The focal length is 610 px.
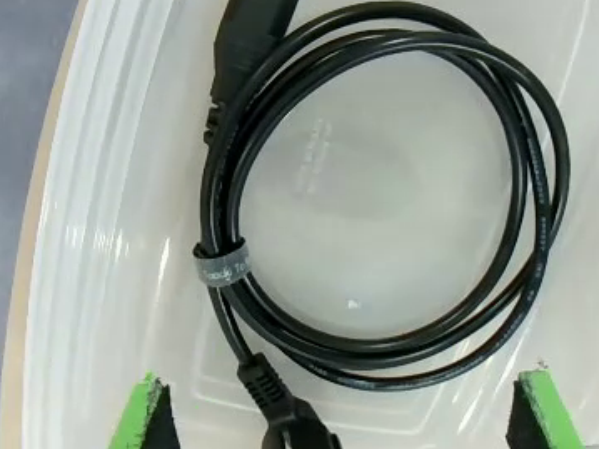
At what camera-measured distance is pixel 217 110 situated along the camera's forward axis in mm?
215

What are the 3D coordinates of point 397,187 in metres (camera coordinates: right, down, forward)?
(0.042, -0.016, 0.254)

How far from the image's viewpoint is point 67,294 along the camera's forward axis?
13.3 centimetres

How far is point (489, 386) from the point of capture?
29.5 cm

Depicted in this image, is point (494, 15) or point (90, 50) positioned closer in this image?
point (90, 50)

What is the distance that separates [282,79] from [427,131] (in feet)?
0.24

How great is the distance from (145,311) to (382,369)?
0.10 meters

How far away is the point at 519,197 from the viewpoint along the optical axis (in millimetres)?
243

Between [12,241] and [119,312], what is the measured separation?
3.335 feet

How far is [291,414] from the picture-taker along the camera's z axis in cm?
24.6

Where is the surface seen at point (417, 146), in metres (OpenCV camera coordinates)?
(0.049, -0.033, 0.249)

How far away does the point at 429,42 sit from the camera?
201mm

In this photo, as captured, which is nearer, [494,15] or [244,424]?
[494,15]

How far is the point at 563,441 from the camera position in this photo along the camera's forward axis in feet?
0.36

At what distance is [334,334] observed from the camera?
272 millimetres

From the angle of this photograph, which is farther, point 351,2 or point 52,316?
point 351,2

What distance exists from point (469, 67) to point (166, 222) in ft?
0.44
